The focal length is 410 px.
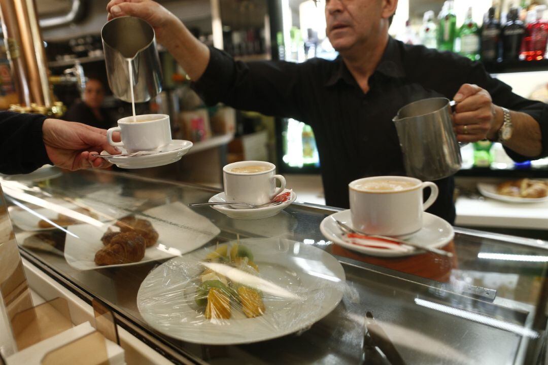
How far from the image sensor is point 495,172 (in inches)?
98.0

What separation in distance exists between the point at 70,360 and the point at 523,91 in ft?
9.01

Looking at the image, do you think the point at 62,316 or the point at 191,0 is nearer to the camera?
the point at 62,316

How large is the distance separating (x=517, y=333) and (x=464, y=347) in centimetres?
8

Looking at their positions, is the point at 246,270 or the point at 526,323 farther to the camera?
the point at 246,270

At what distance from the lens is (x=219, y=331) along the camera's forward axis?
0.62m

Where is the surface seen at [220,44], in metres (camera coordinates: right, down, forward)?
(-0.43, -1.10, 3.23)

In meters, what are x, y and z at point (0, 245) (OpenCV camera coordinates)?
(-0.54, 0.13, 0.81)

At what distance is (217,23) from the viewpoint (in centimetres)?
319

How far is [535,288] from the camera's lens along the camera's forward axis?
562mm

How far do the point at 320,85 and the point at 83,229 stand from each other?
42.7 inches

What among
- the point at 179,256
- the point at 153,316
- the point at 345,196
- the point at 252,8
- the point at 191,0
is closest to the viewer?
the point at 153,316

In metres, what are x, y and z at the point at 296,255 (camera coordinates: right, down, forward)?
(0.04, 0.14, 0.76)

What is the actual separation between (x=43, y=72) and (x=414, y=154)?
3.71 feet

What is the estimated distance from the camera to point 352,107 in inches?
62.8

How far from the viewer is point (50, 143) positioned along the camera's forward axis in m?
0.96

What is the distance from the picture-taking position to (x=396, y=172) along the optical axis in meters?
1.28

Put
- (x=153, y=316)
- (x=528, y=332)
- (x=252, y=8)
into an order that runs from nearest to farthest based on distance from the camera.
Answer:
(x=528, y=332) < (x=153, y=316) < (x=252, y=8)

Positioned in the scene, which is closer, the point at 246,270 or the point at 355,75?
the point at 246,270

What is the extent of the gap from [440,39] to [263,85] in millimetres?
1351

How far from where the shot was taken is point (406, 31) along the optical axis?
248 centimetres

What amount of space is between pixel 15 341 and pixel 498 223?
217 centimetres

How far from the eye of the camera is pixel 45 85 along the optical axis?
1271 millimetres
